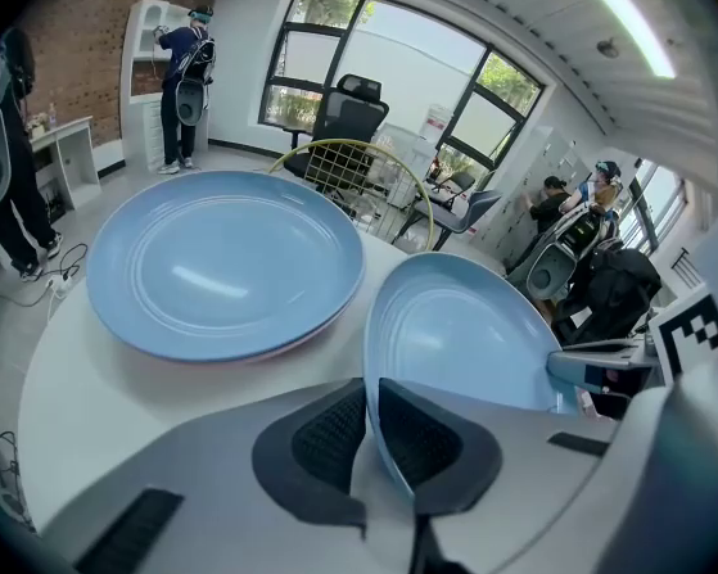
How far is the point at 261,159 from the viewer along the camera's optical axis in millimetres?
2114

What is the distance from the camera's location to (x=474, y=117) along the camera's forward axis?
1.791m

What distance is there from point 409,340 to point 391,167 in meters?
1.742

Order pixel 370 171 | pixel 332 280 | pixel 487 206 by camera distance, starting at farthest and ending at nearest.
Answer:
pixel 370 171 > pixel 487 206 > pixel 332 280

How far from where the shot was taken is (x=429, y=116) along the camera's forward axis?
157.1 cm

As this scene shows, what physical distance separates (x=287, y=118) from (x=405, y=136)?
1.862 m

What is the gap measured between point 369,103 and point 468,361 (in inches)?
67.39

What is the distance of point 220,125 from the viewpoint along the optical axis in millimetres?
1966

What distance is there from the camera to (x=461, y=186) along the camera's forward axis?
67.37 inches

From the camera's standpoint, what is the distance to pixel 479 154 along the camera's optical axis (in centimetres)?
209.8

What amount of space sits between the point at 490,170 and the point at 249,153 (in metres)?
3.430

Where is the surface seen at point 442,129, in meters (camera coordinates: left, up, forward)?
(-0.885, 1.715, 1.632)

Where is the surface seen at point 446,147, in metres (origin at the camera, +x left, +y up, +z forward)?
(-1.175, 1.920, 2.147)

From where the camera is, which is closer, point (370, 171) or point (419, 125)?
point (370, 171)

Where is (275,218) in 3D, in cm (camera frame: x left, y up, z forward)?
(10.6, 8.6, 22.9)

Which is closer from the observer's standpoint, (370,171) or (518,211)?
(370,171)

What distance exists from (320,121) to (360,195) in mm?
784

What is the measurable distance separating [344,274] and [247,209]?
6.10 inches

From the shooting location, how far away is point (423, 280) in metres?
0.159

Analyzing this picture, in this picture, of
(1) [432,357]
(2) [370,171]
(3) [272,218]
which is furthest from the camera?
(2) [370,171]

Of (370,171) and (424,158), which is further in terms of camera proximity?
(424,158)

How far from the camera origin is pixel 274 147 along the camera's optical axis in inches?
87.15

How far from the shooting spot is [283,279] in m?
0.191
